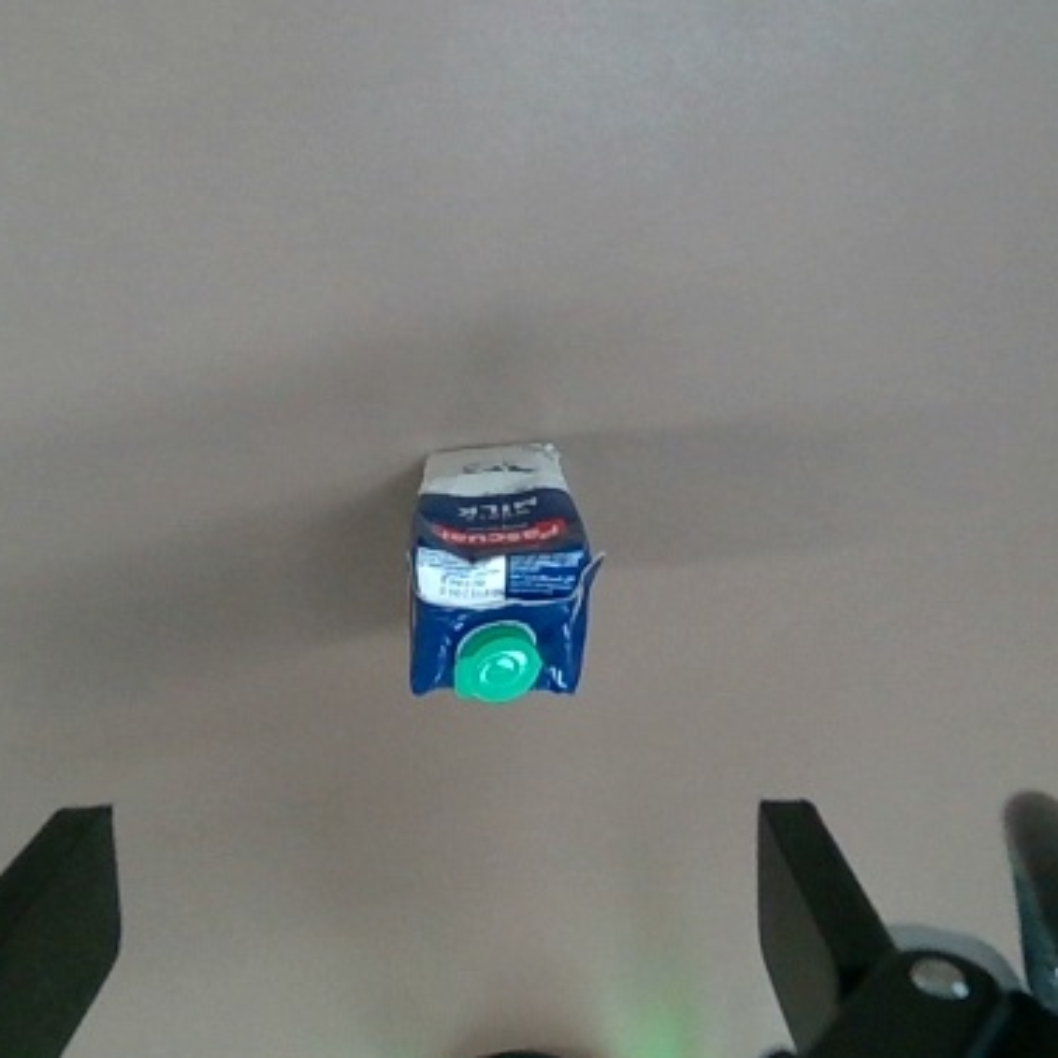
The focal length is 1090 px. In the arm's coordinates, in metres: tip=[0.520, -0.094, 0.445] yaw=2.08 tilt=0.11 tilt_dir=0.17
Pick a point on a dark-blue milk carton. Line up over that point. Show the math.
Dark-blue milk carton: at (506, 562)
Going straight down, the gripper lands at: (509, 358)
Offset right in the picture ≈ 0.003 m
Offset up in the picture ≈ -0.048 m
Picture right, in the arm's axes = (cos(yaw), sin(yaw)) = (cos(2.08), sin(2.08)) = (-0.487, 0.873)
Picture up, in the arm's axes = (-sin(yaw), cos(yaw)) = (-0.873, -0.487)
Move = offset right · picture right + offset up · picture up = 0.003 · (-0.487, 0.873) + (-0.048) · (-0.873, -0.487) = (0.040, 0.026) m
Target = tip + move = (0.520, -0.094) + (0.040, 0.026) = (0.560, -0.068) m
Distance to move = √(0.040² + 0.026²) = 0.048 m
Lined up before moving (within 0.02 m)? 0.048 ≥ 0.02, so no
